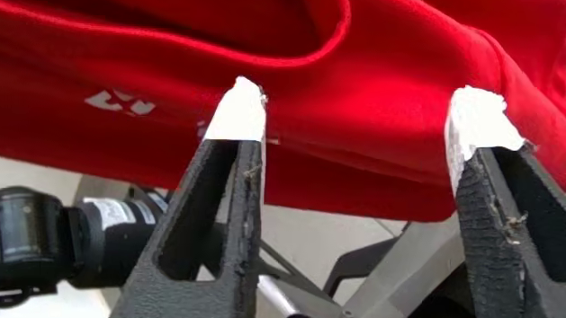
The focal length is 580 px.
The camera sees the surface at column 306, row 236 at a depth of 1171mm.
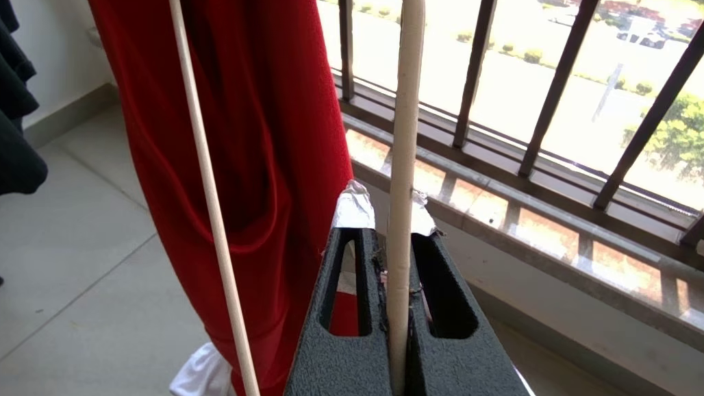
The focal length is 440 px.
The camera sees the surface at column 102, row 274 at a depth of 1118mm.
